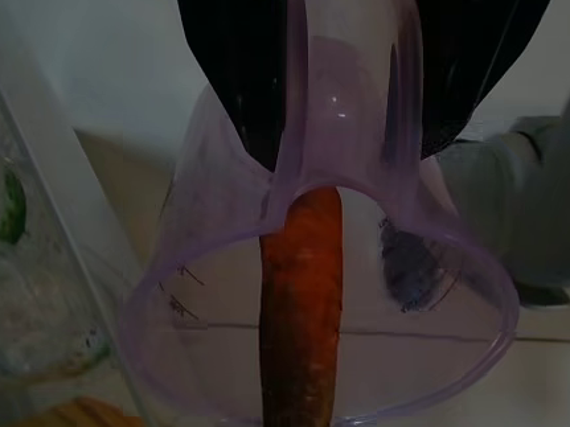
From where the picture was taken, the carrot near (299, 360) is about 8 cm away.
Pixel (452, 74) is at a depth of 8 cm.
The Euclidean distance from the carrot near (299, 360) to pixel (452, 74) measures 5 cm.
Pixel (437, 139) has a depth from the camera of 9 cm.
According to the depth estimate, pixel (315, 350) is 9 cm from the camera.
